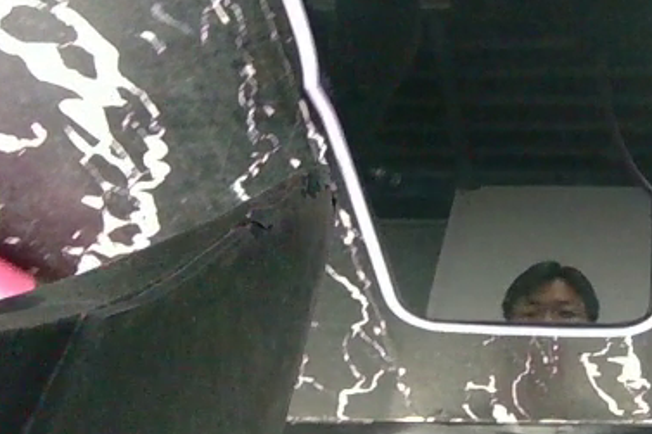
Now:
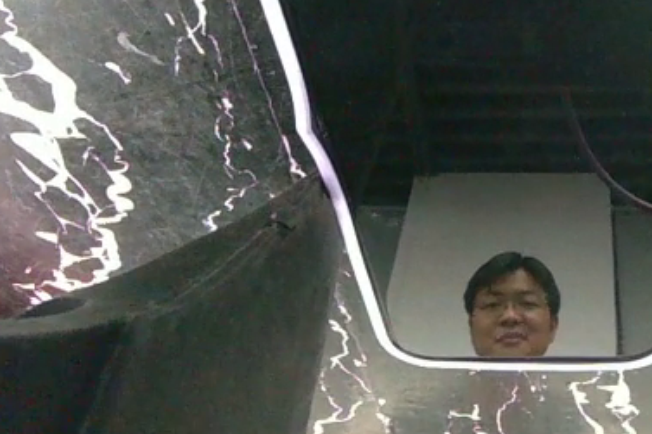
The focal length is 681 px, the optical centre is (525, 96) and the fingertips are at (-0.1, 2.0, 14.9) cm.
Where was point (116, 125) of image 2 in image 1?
[152, 92]
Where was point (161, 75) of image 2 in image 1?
[190, 43]
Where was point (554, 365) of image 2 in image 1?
[562, 330]
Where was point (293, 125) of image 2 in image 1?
[304, 86]
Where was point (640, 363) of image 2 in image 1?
[642, 328]
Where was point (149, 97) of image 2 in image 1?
[180, 65]
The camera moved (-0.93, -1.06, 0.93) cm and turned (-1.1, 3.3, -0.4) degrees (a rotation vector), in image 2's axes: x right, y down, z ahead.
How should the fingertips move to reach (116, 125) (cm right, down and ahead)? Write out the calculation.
Match in image 1: (152, 92)
Lens distortion: small
Without the rotation = (152, 92) rotated by (1.1, -3.3, 0.4) degrees = (99, 76)
Disparity in y = 76 − 125 = -49 px
Pixels from centre = 76 − 96 = -20 px
Depth = (focal length × move down − pixels from centre × move ahead) / disparity = (681 × (-1.06) − (-20) × 0.93) / (-49) = (-721.86 − (-18.6)) / (-49) = -703.26 / (-49) = 14.4 cm
Right of the camera = (x − centre x) × depth / focal length = (116 − 525) × 14.4 / 681 = -8.6 cm
Down from the camera = (y − centre y) × depth / focal length = (125 − 96) × 14.4 / 681 = 0.6 cm
Offset = (right, down, depth) − fingertips = (-8.6, 0.6, 14.4) − (-0.1, 2.0, 14.9) = (-8.5, -1.4, -0.5) cm
Between the fingers? no
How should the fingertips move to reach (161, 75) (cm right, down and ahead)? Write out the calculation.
Match in image 1: (190, 43)
Lens distortion: small
Without the rotation = (190, 43) rotated by (1.1, -3.3, 0.4) degrees = (140, 25)
Disparity in y = 25 − 75 = -50 px
Pixels from centre = 25 − 96 = -71 px
Depth = (focal length × move down − pixels from centre × move ahead) / disparity = (681 × (-1.06) − (-71) × 0.93) / (-50) = (-721.86 − (-66.03)) / (-50) = -655.83 / (-50) = 13.1 cm
Right of the camera = (x − centre x) × depth / focal length = (161 − 525) × 13.1 / 681 = -7.0 cm
Down from the camera = (y − centre y) × depth / focal length = (75 − 96) × 13.1 / 681 = -0.4 cm
Offset = (right, down, depth) − fingertips = (-7.0, -0.4, 13.1) − (-0.1, 2.0, 14.9) = (-6.9, -2.4, -1.8) cm
Between the fingers? no
